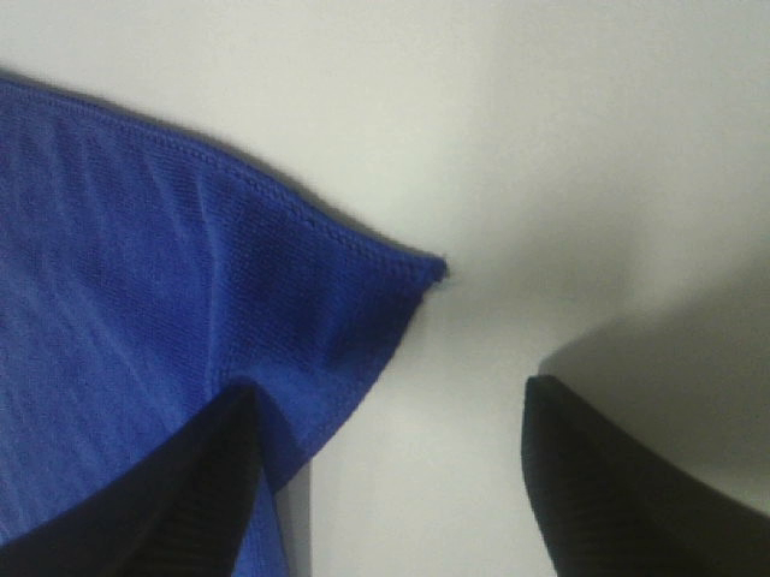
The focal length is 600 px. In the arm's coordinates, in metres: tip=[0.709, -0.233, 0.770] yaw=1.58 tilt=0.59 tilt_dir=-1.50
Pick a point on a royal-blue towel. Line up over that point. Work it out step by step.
Royal-blue towel: at (170, 275)
Going straight down, the gripper lands at: (442, 369)
Error right in the picture ≈ -0.086 m
Error up in the picture ≈ 0.005 m
Picture right, in the arm's axes = (cos(yaw), sin(yaw)) = (cos(1.58), sin(1.58)) = (-0.009, 1.000)
Picture up, in the arm's axes = (-sin(yaw), cos(yaw)) = (-1.000, -0.009)
Move = error right × picture right + error up × picture up = -0.086 × (-0.009, 1.000) + 0.005 × (-1.000, -0.009) = (-0.004, -0.086) m
New position = tip + move = (0.709, -0.233) + (-0.004, -0.086) = (0.705, -0.319) m
Length of the move = √((-0.004)² + (-0.086)²) = 0.086 m
Lined up to begin with (within 0.02 m)? 0.086 ≥ 0.02, so no
